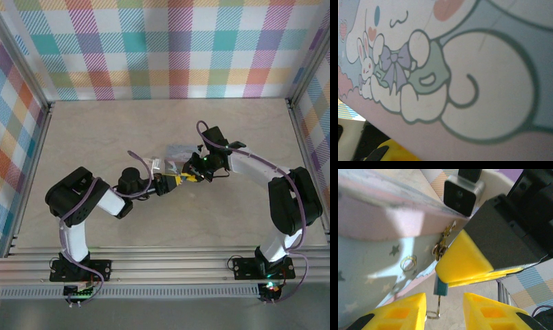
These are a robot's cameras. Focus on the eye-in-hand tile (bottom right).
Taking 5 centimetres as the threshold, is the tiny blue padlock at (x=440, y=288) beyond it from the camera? Yes
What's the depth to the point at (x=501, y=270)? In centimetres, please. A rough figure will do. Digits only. 9
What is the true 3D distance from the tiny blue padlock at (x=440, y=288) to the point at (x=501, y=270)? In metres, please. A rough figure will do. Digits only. 0.05
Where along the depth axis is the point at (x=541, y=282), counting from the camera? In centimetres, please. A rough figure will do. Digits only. 61
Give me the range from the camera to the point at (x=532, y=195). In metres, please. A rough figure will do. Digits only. 0.10
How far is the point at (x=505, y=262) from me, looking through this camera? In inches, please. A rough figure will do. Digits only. 3
